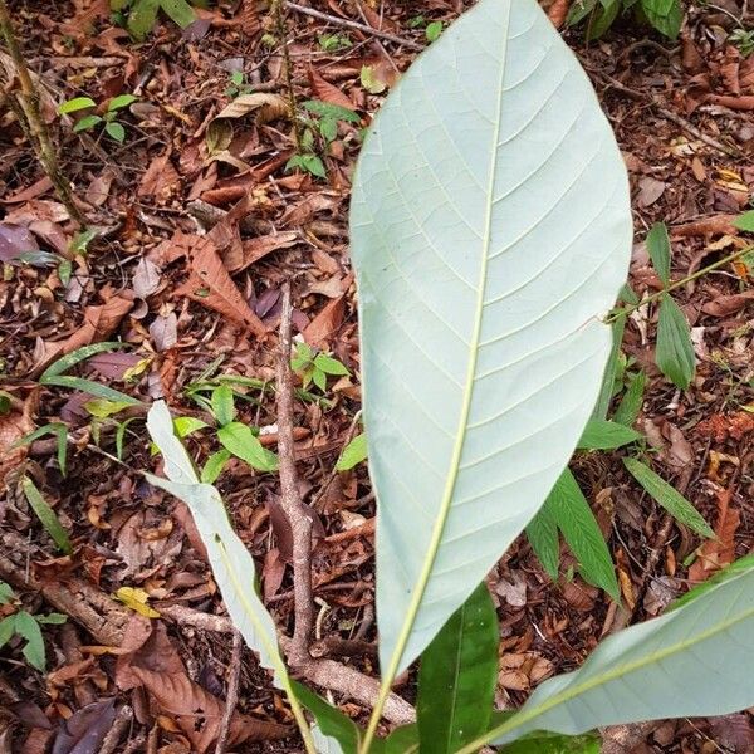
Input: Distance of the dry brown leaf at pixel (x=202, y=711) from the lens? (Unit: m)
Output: 1.153 m
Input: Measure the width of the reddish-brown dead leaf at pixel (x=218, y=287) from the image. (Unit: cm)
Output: 4.9 cm
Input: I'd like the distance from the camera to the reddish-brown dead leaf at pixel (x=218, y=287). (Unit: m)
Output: 1.413 m
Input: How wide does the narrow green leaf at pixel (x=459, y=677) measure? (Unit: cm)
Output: 4.8 cm
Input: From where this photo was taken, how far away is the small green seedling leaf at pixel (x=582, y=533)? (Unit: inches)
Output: 41.9 in
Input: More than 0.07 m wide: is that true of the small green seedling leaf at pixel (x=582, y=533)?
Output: No
